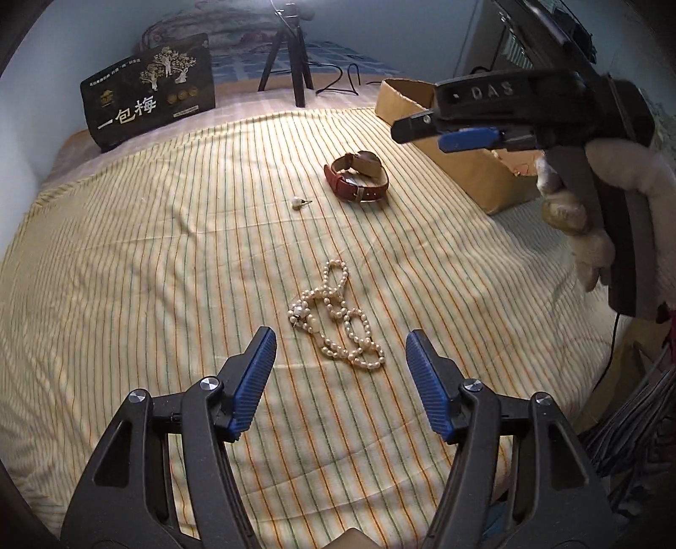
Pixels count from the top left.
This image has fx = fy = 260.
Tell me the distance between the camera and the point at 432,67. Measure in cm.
approximately 152 cm

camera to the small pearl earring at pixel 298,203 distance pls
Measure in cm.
approximately 22 cm

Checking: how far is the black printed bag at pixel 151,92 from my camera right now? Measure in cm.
approximately 27 cm

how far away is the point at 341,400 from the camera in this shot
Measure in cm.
approximately 14 cm

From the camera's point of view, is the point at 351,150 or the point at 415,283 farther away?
the point at 351,150

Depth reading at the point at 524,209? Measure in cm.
approximately 28 cm

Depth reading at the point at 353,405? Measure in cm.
approximately 14 cm

